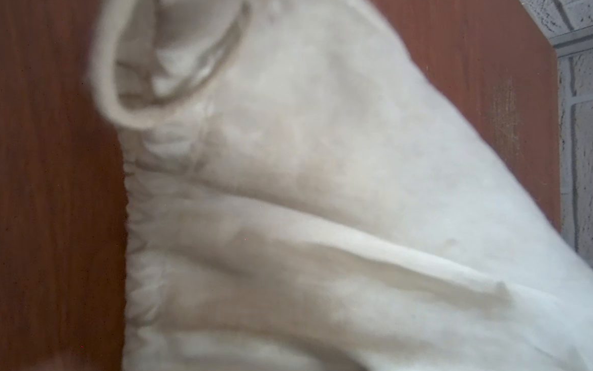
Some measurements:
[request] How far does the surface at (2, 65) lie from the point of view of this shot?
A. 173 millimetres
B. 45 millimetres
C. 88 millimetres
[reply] C
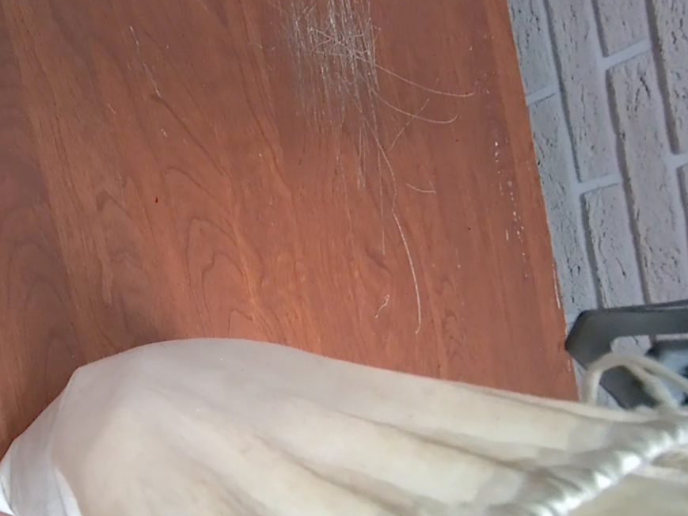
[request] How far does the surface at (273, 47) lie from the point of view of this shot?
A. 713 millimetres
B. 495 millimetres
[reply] B
